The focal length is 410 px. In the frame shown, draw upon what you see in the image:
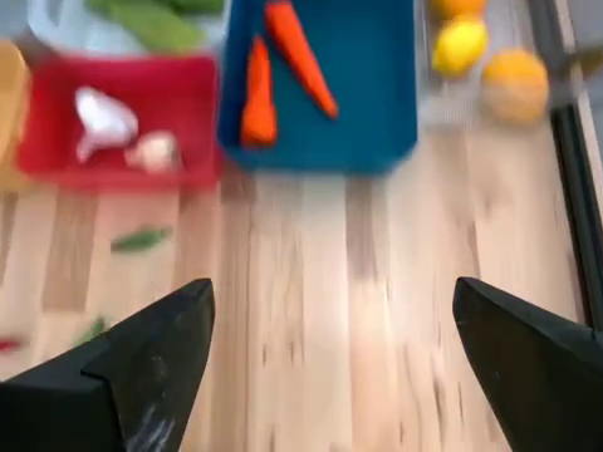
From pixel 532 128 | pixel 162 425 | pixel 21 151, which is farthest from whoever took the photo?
pixel 532 128

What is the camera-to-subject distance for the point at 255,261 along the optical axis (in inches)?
16.22

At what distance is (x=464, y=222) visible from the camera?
41.9cm

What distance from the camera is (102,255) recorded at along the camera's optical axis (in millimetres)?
416

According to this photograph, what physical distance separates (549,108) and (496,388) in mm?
454

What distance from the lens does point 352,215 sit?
1.389 feet

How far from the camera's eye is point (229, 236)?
0.42 metres

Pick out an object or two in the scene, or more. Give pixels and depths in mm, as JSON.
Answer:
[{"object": "orange", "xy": [514, 82], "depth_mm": 408}, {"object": "lemon", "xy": [461, 45], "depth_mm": 436}]

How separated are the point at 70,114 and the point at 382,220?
361 mm

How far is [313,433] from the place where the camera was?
36.8cm

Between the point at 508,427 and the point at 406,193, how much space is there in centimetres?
35.8

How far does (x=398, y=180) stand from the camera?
0.43 meters

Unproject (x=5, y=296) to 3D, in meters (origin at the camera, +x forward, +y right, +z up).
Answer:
(0.406, -0.300, -0.072)

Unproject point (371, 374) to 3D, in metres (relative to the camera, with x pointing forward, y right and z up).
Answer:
(0.381, 0.065, -0.139)

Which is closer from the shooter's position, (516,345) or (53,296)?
(516,345)

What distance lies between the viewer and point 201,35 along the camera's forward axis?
0.43 m

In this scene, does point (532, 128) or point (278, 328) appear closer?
point (278, 328)

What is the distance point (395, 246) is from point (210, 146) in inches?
8.82
